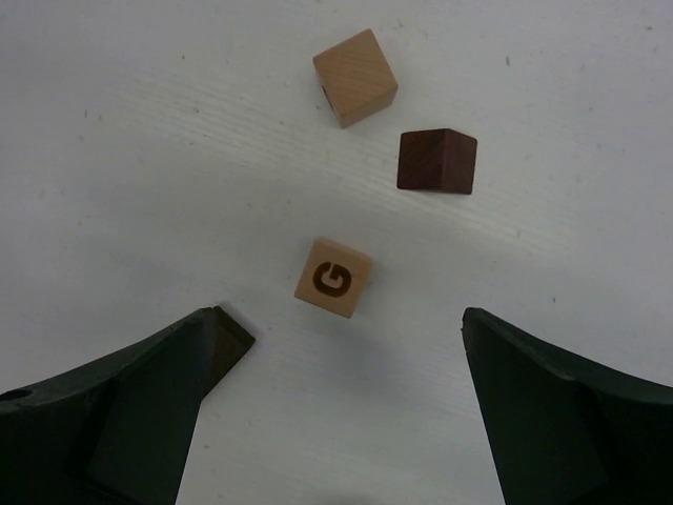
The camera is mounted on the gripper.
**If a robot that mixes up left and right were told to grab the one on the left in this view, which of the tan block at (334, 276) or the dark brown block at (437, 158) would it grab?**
the dark brown block

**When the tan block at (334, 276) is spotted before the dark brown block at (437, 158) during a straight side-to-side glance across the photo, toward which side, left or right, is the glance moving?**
right

